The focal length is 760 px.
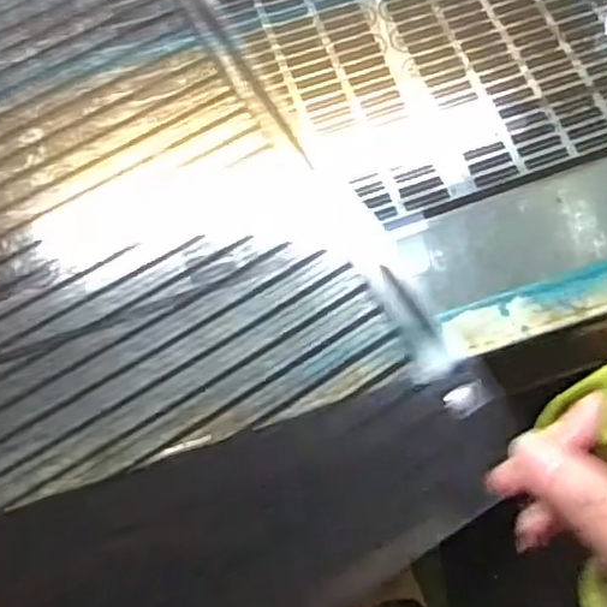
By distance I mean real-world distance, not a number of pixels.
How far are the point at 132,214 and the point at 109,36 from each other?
0.108 m

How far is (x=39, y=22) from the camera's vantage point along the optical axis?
39.9 centimetres

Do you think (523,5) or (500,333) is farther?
(523,5)

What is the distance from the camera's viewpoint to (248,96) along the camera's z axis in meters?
0.374

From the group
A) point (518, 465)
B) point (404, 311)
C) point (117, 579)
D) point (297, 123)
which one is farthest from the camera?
point (117, 579)

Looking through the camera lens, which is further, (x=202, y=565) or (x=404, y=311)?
(x=202, y=565)

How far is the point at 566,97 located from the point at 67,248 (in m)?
0.251

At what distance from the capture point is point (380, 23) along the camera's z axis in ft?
1.265

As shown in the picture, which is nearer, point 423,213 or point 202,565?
point 423,213

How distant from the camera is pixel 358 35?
38.4 cm

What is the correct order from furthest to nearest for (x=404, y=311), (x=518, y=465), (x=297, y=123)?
1. (x=297, y=123)
2. (x=404, y=311)
3. (x=518, y=465)

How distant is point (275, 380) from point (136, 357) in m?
0.062

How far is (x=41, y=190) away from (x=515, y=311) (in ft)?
0.747

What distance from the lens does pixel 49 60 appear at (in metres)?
0.390

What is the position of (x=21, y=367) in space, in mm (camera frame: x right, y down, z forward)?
(-122, 26, 343)

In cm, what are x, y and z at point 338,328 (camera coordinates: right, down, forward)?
(1.5, 1.0, 33.3)

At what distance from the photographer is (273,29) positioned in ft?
1.270

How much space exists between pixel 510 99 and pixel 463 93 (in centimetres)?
2.3

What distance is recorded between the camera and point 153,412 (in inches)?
13.04

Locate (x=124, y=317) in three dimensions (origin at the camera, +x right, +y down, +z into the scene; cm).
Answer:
(-7.9, 0.5, 34.5)

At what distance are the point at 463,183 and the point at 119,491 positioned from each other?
28.6cm

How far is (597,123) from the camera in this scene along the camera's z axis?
0.363m

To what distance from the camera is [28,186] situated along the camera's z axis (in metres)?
0.365
